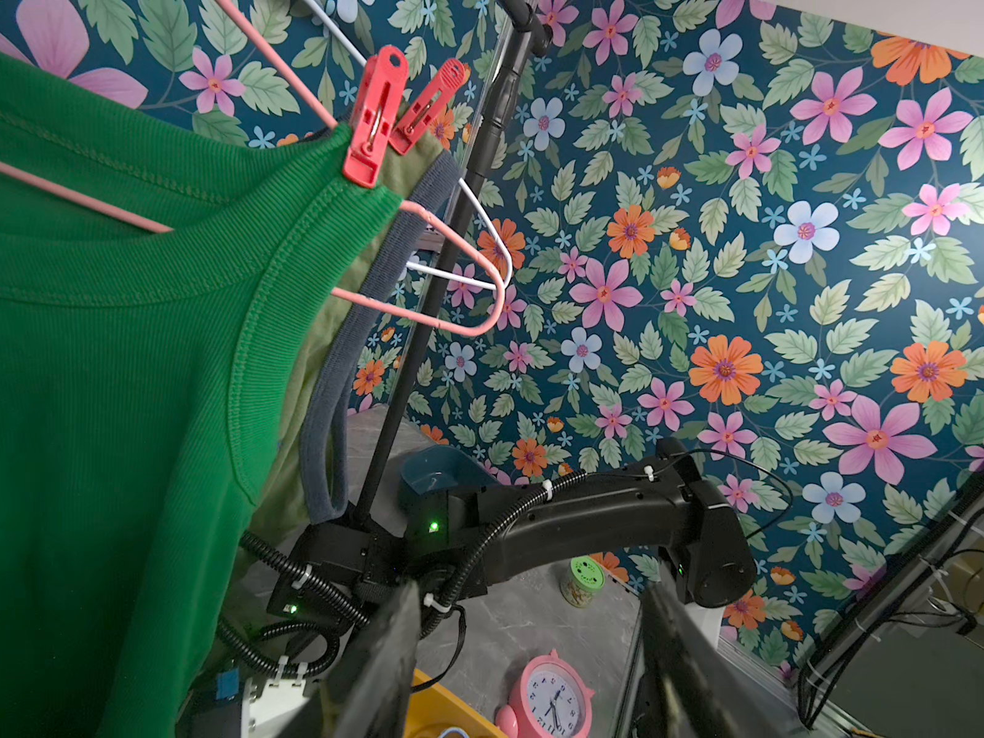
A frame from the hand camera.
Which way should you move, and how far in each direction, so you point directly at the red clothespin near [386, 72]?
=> Left: 6.7 cm, up: 11.7 cm.
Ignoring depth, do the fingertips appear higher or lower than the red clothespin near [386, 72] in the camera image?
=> Lower.
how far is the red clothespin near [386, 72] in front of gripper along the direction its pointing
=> 15.8 cm.
